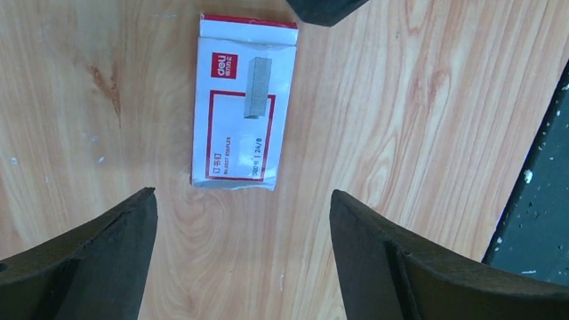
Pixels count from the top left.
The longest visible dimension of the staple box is 3.0 in.
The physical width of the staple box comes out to 1.5 in.
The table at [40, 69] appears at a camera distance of 6.3 in.
